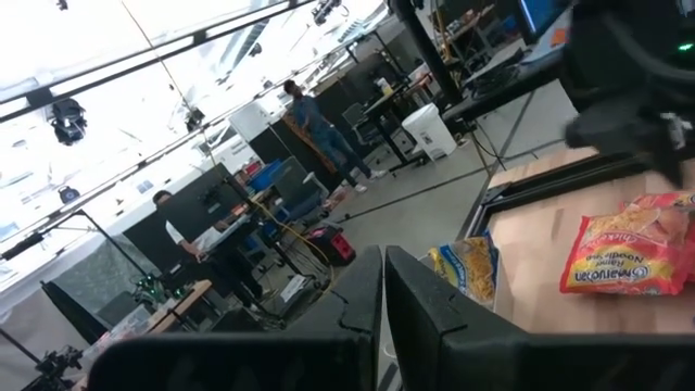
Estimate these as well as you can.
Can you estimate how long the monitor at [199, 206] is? approximately 62.7 cm
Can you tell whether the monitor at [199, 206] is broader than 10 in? yes
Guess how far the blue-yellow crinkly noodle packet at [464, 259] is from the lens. approximately 51.0 cm
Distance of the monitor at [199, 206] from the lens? approximately 297.6 cm
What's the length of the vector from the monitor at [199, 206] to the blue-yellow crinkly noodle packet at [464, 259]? approximately 286.1 cm
